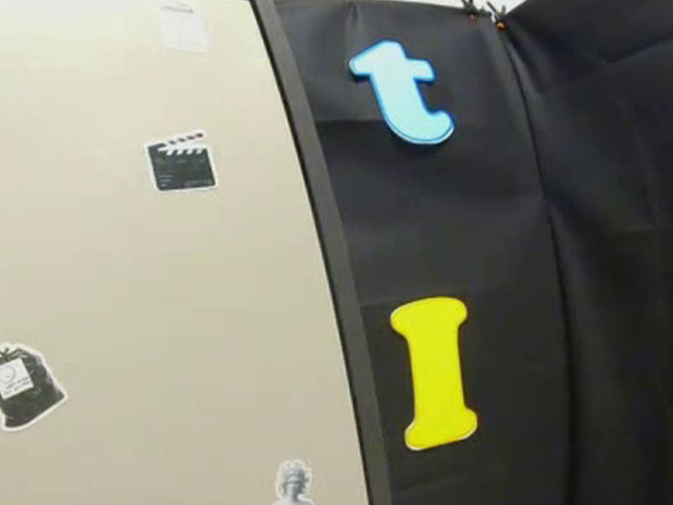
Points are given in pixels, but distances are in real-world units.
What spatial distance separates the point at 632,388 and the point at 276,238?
0.905 meters

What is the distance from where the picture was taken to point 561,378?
1.078m

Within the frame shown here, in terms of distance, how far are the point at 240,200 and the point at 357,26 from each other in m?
0.847

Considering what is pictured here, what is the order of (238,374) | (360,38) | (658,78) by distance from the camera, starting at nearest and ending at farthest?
1. (238,374)
2. (658,78)
3. (360,38)

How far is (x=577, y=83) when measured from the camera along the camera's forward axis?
1.035 m

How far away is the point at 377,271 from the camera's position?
0.975 meters

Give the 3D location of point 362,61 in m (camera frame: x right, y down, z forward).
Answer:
(0.061, -0.417, 1.017)

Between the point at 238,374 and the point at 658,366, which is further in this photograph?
the point at 658,366

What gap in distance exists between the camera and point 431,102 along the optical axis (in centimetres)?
105.9

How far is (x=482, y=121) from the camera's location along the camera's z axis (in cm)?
109.4

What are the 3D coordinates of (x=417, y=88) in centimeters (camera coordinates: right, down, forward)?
(16.3, -36.6, 104.9)

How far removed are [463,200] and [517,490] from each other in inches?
26.09

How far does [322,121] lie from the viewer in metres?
0.974

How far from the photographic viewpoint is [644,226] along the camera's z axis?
940 mm

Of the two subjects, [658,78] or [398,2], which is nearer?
[658,78]

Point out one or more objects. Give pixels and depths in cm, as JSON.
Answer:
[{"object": "shoe cabinet", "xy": [308, 243], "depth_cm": 37.4}]

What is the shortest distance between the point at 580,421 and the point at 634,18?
92.8cm

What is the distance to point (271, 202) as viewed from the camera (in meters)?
0.363
